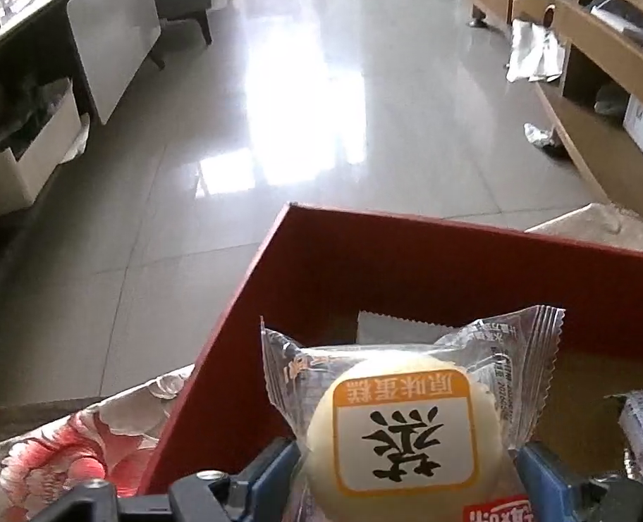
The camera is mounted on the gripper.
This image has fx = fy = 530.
Estimate, in the real 3D scene, the distance from the box at x=547, y=276 to the wrapped cake at x=406, y=459. Reply in plain English. Roughly 0.145 m.
From the camera, how far is the wrapped cake at x=406, y=459? Reply in plain English. That's 0.113 m.
quick q: the box at x=547, y=276 under 0.3 m from the cam? Yes or no? yes
Camera-wise, pixel x=243, y=404 or pixel x=507, y=340, which is closer? Reply in plain English. It's pixel x=507, y=340.
Give the depth of pixel x=235, y=183 relative to the camera. Reply in plain English. Close to 0.899 m.
For this image, determine the depth of pixel x=297, y=79. Reply in plain English. Somewhere near 1.214 m.
